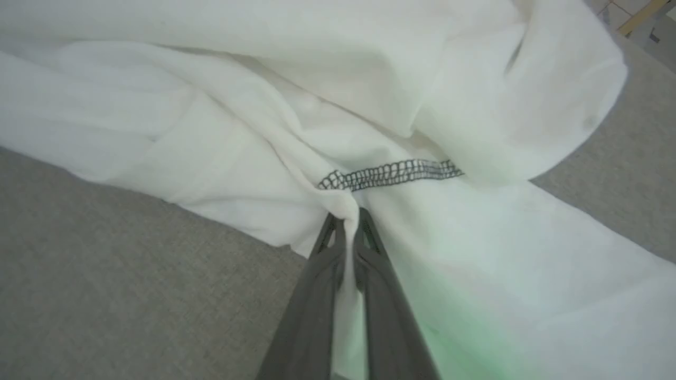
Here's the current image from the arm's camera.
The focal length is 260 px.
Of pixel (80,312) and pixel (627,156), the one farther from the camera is pixel (627,156).
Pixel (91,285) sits 3.5in from the camera.
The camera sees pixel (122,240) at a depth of 3.7in.
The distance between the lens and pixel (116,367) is 3.3in.
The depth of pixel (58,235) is 3.7in.
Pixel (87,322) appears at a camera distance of 3.4in.
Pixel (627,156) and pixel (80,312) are 9.5in apart.
